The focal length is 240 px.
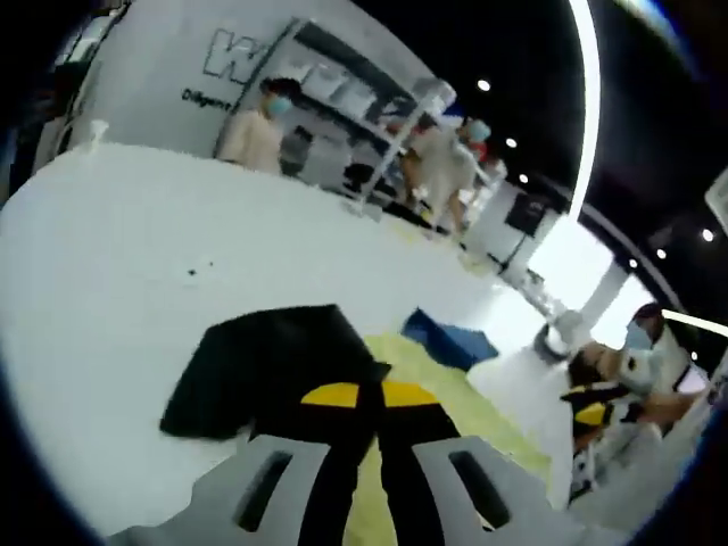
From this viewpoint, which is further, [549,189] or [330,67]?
[549,189]

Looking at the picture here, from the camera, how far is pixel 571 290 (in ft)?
11.94

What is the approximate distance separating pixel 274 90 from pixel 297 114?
1.18m

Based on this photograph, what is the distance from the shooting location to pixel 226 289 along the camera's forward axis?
24.9cm

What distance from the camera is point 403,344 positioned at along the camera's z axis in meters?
0.31

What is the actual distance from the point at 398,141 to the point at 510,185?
12.670 feet

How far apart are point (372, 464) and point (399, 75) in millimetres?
3345

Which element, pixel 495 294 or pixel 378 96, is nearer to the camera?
pixel 495 294

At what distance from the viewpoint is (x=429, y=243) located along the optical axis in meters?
1.16

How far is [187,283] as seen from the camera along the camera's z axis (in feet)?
0.71

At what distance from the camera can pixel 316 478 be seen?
0.04 m

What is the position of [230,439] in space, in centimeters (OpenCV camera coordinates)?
(-10.1, 12.1, 12.3)

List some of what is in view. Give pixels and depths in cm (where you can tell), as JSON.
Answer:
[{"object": "black sleeve", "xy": [266, 363]}, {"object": "blue sleeve", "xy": [449, 340], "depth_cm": 36.6}]

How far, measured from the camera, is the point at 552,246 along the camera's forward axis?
163.07 inches

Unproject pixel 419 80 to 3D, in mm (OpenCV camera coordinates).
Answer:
(611, -2388, 2250)

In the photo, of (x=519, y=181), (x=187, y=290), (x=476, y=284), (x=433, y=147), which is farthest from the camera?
(x=519, y=181)

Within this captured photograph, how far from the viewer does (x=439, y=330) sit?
37.9cm

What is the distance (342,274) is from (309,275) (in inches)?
3.00
